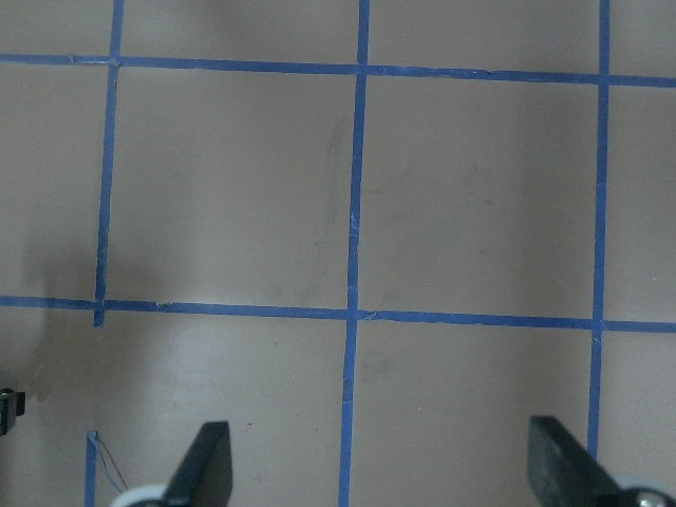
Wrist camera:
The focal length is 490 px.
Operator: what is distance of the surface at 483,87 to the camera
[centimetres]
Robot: 48.1 centimetres or so.
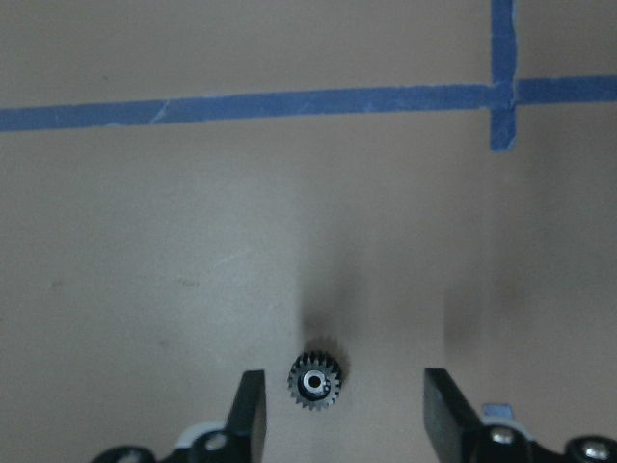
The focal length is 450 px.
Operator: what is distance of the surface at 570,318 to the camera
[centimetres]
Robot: 17.9 centimetres or so.
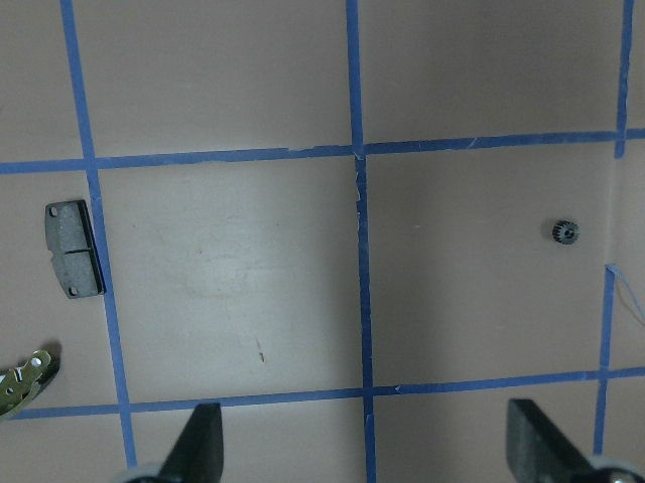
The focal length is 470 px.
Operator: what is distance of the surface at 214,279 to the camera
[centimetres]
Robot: 44.4 centimetres or so.
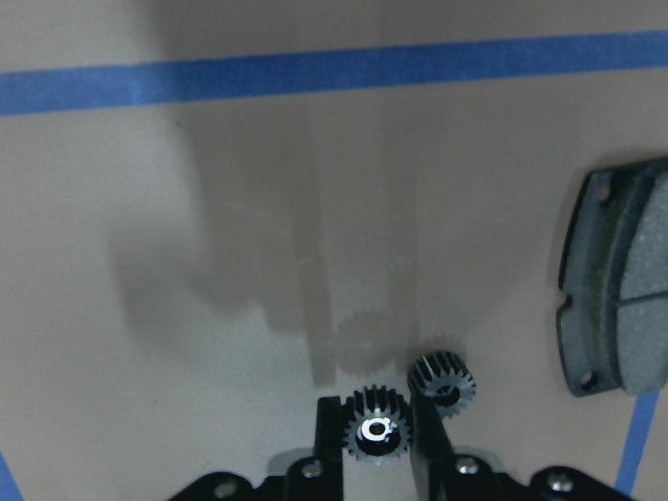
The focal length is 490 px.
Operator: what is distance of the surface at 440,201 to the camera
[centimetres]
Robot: 14.8 centimetres or so.
